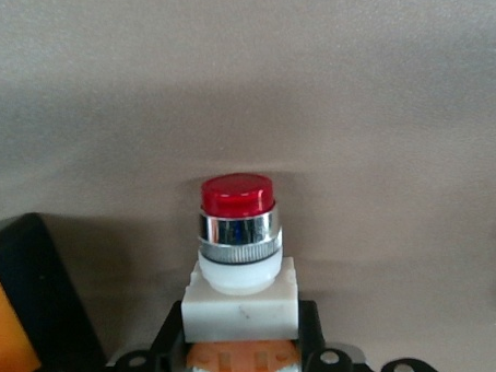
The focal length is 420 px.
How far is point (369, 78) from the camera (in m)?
0.142
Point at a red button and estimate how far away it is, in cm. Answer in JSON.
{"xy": [240, 195], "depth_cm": 12.6}
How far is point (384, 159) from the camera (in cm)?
14.9
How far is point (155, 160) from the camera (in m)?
0.147
